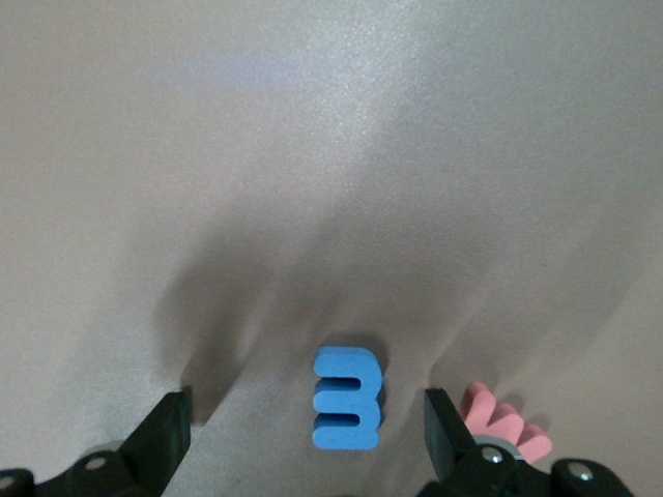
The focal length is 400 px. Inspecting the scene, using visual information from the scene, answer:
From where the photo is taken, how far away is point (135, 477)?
0.364 feet

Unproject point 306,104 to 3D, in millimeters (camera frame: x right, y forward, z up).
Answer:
(-9, 134, 49)

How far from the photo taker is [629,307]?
0.15 meters

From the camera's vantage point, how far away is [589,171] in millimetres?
138

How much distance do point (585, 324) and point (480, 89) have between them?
0.09m

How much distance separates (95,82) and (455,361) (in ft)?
0.52

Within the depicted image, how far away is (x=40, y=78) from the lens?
0.435 ft

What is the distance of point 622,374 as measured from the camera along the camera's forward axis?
0.491 feet

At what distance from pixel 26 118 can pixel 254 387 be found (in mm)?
122

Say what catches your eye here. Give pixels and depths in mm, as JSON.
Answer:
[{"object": "blue letter", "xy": [346, 400], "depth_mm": 143}, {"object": "pink letter", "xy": [501, 419], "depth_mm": 143}]

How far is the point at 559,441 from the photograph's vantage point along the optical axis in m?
0.15

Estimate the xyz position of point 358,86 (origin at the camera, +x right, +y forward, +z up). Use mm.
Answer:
(8, 134, 55)

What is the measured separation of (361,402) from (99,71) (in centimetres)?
14.4

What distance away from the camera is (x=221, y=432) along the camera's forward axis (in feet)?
0.50

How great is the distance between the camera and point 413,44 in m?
0.13

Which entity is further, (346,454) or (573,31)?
(346,454)
